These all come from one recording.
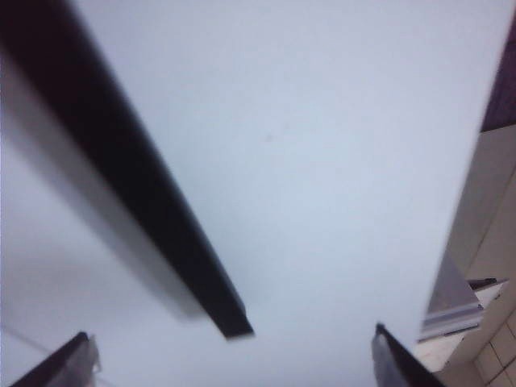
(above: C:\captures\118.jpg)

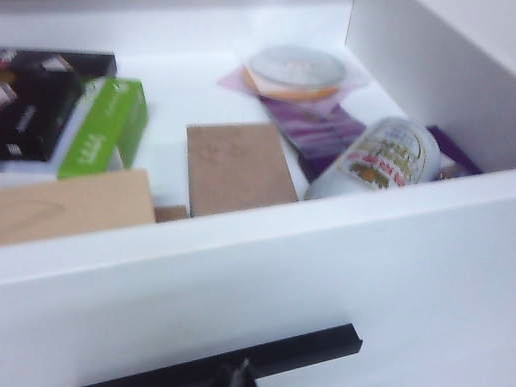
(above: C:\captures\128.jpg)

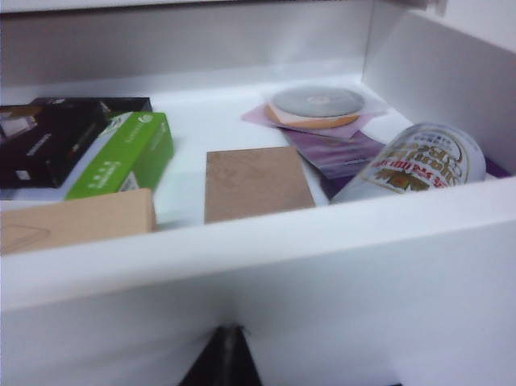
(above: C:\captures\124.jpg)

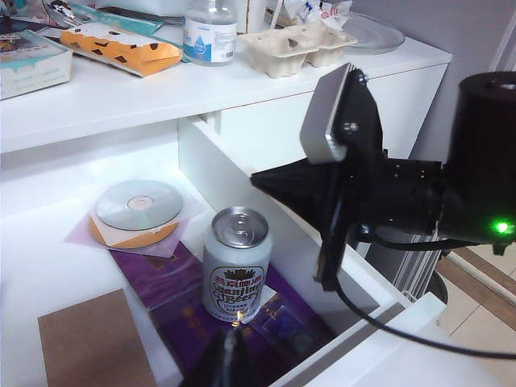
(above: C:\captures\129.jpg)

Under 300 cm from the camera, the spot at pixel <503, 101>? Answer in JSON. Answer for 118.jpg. {"result": true}
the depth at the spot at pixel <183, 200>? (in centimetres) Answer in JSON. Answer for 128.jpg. {"result_cm": 39}
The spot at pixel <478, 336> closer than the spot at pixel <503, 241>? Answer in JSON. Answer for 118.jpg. {"result": false}
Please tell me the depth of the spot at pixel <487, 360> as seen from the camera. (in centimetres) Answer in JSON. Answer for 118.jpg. {"result_cm": 317}
